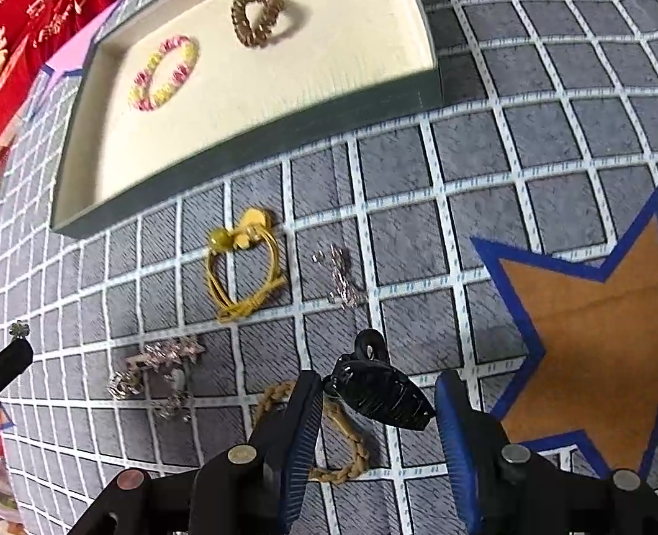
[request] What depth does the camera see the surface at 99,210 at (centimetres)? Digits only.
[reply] 22.4
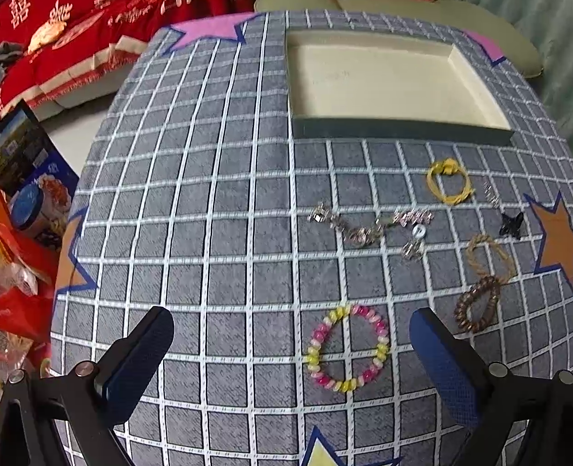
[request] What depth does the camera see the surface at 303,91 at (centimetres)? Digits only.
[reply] 34.8
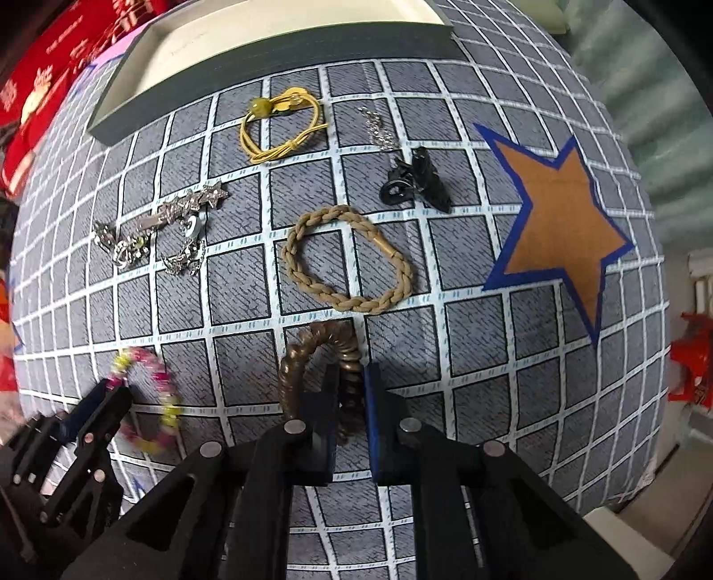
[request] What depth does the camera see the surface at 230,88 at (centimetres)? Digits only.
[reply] 13.5
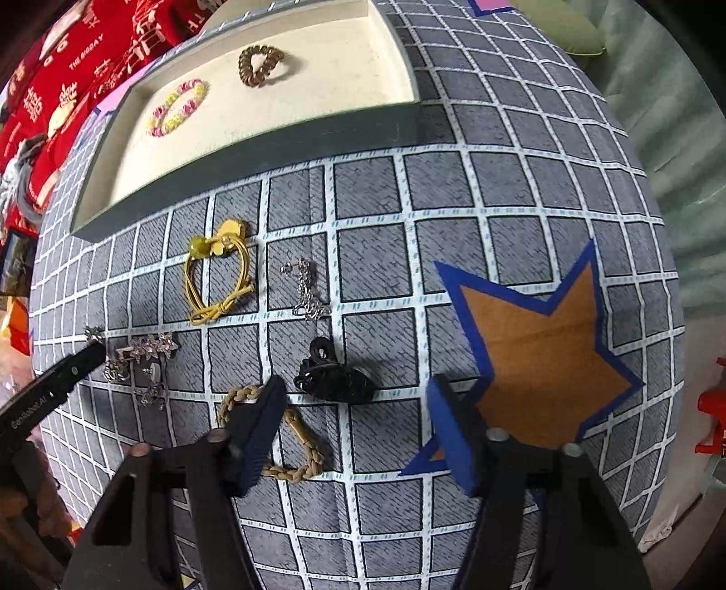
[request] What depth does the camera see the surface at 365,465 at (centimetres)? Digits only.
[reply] 12.2
